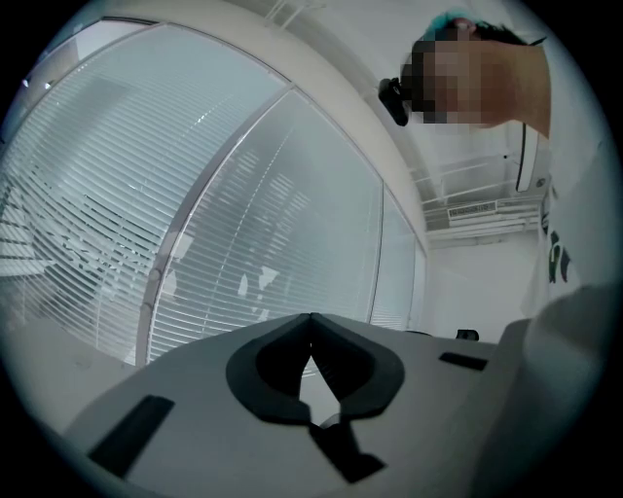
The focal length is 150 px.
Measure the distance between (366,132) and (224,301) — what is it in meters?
1.793

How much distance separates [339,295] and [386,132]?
2.474 meters

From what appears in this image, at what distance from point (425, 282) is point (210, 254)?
3.207 metres

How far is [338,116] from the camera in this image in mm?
927

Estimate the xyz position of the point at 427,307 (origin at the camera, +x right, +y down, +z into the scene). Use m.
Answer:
(2.359, 1.221, 2.403)

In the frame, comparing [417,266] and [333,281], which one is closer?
[333,281]

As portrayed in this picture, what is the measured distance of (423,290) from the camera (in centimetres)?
219.5

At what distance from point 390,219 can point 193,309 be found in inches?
59.76

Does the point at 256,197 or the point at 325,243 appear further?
the point at 325,243

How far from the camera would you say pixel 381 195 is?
1.212m

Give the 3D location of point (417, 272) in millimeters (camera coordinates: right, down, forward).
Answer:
(1536, 364, 1857)

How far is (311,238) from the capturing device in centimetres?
65.6

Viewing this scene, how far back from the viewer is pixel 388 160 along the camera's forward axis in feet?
5.036

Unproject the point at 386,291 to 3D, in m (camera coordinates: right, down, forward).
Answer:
(0.616, 0.356, 1.098)

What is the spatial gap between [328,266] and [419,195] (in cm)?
311.3

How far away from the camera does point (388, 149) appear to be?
164.6 centimetres

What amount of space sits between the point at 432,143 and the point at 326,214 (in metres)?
2.326

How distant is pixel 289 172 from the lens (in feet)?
1.994

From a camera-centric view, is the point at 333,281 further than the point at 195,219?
Yes

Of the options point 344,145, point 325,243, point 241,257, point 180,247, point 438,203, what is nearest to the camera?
point 180,247

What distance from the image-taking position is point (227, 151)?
0.434 meters

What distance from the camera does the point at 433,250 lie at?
277.4 centimetres

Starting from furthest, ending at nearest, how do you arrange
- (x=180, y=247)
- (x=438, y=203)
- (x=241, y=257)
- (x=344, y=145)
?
(x=438, y=203) > (x=344, y=145) > (x=241, y=257) > (x=180, y=247)
